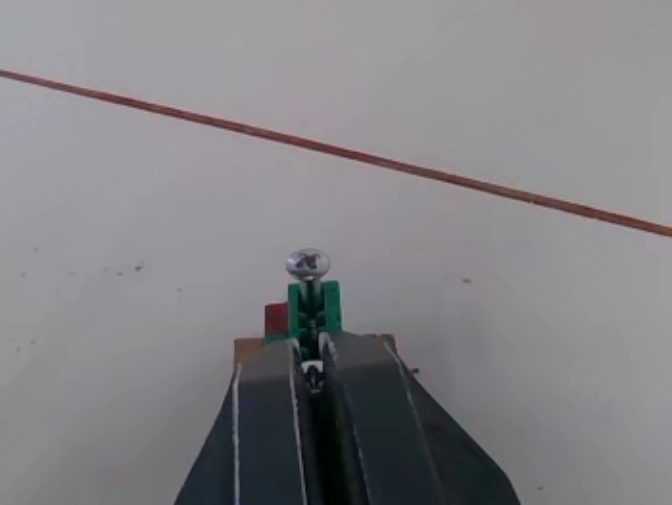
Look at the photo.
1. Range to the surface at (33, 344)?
13.8 cm.
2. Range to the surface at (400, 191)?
16.0 cm.
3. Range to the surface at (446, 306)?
14.1 cm.
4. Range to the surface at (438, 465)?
6.9 cm.
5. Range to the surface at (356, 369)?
8.0 cm.
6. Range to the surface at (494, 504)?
6.6 cm.
